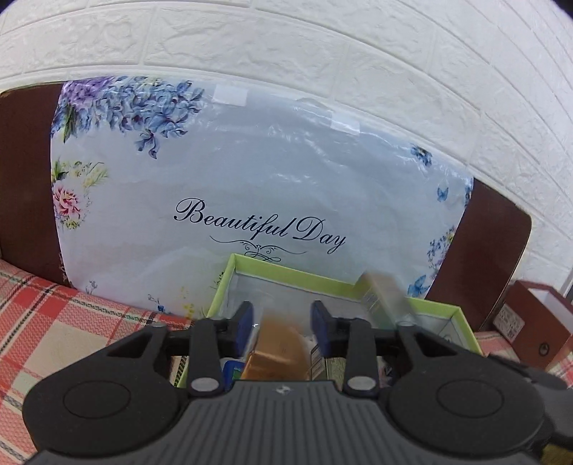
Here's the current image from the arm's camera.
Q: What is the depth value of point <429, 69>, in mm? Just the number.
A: 219
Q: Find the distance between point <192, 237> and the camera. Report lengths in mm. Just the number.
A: 257
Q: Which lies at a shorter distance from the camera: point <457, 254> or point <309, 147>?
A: point <309, 147>
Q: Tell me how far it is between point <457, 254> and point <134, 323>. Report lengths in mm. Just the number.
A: 419
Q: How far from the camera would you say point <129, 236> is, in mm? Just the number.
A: 248
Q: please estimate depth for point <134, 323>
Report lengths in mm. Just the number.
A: 258
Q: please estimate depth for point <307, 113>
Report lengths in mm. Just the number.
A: 219
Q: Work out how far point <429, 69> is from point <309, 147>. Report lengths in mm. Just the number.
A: 178
